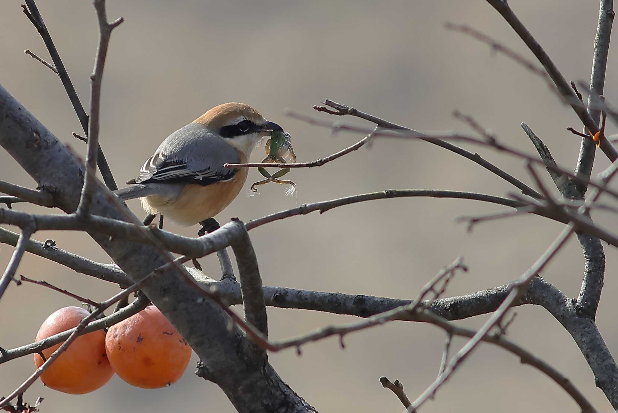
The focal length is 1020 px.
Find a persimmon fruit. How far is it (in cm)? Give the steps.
Position in the image: (75, 357)
Opposite edges: (58, 310), (86, 392)
Apparent size = sqrt((86 - 58)**2 + (392 - 310)**2) = 87 px
Physical size ~ 6.3 cm
Depth = focal length * physical size / apparent size = 1020 * 6.3 / 87 = 73.9 cm
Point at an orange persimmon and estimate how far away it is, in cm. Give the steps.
Position in the image: (147, 350)
Opposite edges: (109, 328), (184, 371)
Apparent size = sqrt((184 - 109)**2 + (371 - 328)**2) = 86 px
Physical size ~ 6.2 cm
Depth = focal length * physical size / apparent size = 1020 * 6.2 / 86 = 73.5 cm
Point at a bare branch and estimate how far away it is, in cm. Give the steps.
Position in the image: (378, 196)
Opposite edges: (248, 222), (523, 204)
Apparent size = sqrt((523 - 248)**2 + (222 - 204)**2) = 276 px
Physical size ~ 16.5 cm
Depth = focal length * physical size / apparent size = 1020 * 16.5 / 276 = 61.0 cm
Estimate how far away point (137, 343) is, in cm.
72.5
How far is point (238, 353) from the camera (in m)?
0.66
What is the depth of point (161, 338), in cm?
73.4
